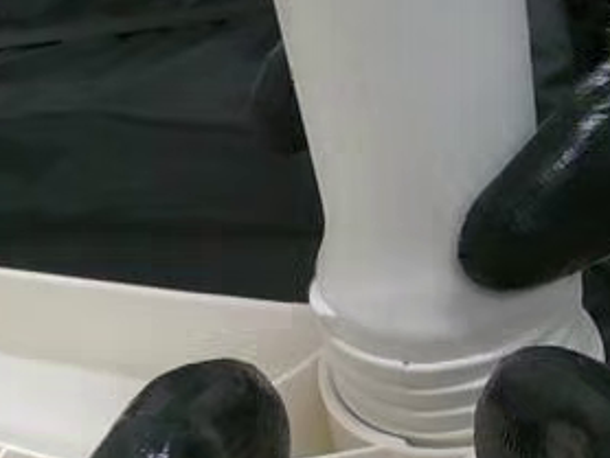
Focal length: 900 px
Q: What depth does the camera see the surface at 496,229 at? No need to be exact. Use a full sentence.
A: Relative to the camera, the surface at 496,229 sits at a depth of 0.14 meters.
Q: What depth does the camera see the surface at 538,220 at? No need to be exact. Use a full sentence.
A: Relative to the camera, the surface at 538,220 sits at a depth of 0.14 meters.
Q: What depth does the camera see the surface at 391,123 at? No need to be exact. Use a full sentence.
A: Relative to the camera, the surface at 391,123 sits at a depth of 0.14 meters.
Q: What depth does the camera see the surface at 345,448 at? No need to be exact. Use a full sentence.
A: Relative to the camera, the surface at 345,448 sits at a depth of 0.17 meters.
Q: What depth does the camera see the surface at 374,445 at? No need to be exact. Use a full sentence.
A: Relative to the camera, the surface at 374,445 sits at a depth of 0.16 meters.
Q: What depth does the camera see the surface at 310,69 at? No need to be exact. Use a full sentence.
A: Relative to the camera, the surface at 310,69 sits at a depth of 0.15 meters.
